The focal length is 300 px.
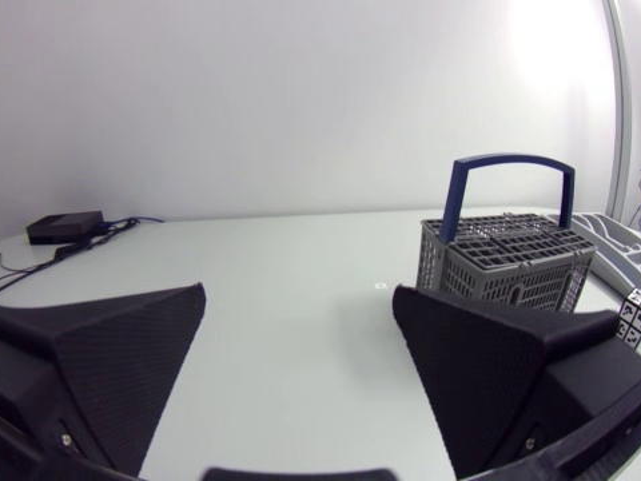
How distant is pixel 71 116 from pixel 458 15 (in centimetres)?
116.6

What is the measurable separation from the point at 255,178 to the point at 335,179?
0.208 metres

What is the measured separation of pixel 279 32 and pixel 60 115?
27.10 inches

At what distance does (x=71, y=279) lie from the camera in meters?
0.437

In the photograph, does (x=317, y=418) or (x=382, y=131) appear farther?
(x=382, y=131)

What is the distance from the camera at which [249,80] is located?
0.651 metres

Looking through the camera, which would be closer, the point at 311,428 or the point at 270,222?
the point at 311,428

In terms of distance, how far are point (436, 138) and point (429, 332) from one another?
2.620 ft

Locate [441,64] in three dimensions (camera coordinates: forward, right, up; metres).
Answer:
(0.682, 0.342, 0.471)

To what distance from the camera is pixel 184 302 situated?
0.282ft

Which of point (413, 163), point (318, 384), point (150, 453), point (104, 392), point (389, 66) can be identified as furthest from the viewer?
point (413, 163)

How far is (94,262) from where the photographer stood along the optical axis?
51.2 centimetres

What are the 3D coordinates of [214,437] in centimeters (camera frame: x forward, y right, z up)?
(21.2, -8.8, -17.5)

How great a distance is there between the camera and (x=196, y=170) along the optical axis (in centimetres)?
72.4

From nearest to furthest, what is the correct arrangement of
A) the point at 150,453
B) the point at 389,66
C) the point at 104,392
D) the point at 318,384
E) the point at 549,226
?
the point at 104,392 → the point at 150,453 → the point at 318,384 → the point at 549,226 → the point at 389,66

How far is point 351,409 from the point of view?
250 millimetres

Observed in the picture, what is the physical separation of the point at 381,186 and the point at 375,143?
11.7cm

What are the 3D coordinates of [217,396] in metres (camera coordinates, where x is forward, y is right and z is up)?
(0.259, -0.099, -0.156)

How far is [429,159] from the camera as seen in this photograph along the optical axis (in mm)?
785

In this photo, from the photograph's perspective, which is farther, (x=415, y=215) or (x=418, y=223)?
(x=415, y=215)

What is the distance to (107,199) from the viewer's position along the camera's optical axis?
0.716m

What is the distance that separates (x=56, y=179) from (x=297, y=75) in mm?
796

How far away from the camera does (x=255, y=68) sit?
64.1cm
